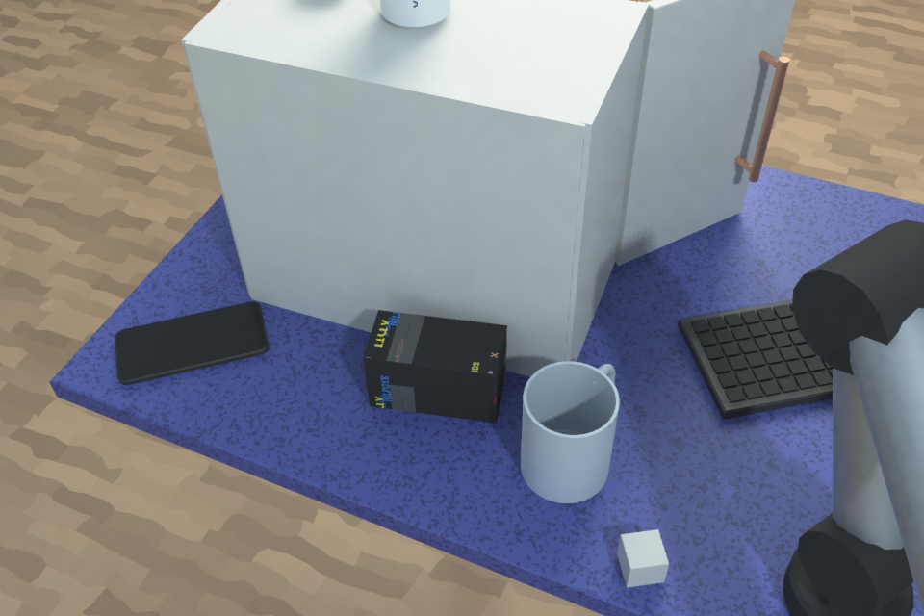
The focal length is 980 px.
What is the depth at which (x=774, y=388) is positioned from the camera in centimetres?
99.4

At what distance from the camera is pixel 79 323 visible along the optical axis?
2218 millimetres

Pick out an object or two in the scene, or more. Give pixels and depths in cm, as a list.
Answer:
- block (642,558): 85.1 cm
- mug (569,412): 96.0 cm

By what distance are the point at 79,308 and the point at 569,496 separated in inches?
65.43

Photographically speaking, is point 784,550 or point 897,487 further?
point 784,550

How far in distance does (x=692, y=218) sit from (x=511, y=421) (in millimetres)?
348

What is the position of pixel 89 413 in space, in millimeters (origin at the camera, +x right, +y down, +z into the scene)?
(-777, 220, 2046)

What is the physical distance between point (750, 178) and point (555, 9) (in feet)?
1.11

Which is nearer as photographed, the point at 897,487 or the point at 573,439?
the point at 897,487

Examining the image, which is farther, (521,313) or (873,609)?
(521,313)

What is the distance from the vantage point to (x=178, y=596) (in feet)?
5.79

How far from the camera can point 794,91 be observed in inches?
108.51

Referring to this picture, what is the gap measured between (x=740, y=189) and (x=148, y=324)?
0.70 m

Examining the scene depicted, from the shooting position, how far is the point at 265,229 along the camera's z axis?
1.02 m

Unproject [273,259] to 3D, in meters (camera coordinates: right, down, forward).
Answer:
(-0.201, -0.052, 1.049)

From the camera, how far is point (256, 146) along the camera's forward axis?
0.93 meters

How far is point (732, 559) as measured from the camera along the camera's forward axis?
88.6 cm

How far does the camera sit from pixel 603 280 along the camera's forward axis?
1093 mm
